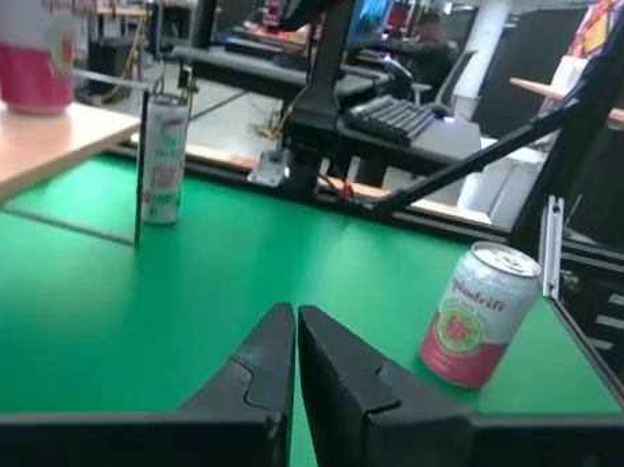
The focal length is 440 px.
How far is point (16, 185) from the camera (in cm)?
28.5
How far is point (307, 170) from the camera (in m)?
0.703
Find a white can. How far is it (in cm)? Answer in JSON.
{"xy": [166, 108], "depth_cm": 48.7}
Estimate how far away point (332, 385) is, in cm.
7.4
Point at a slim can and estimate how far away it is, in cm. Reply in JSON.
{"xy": [492, 288], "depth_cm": 34.2}
